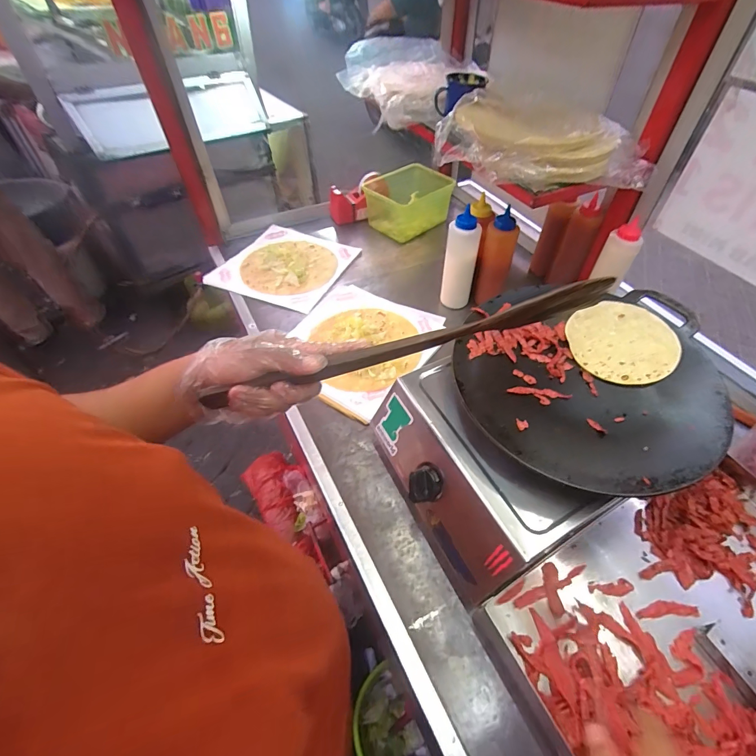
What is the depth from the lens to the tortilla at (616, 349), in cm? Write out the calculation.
Edges: (567, 341), (680, 341)
Physical span across the view ≈ 16.1 cm
Span in pixels = 680 - 567 = 113 px
Focal length ≈ 380 px
Depth = focal length * physical span / span in pixels = 380 * 16.1 / 113 = 54.1 cm
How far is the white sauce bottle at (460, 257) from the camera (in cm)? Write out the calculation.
Edges: (468, 204), (453, 310)
Physical span across the view ≈ 21.1 cm
Span in pixels = sqrt((468 - 453)^2 + (310 - 204)^2) = 107 px
Depth = focal length * physical span / span in pixels = 380 * 21.1 / 107 = 74.9 cm
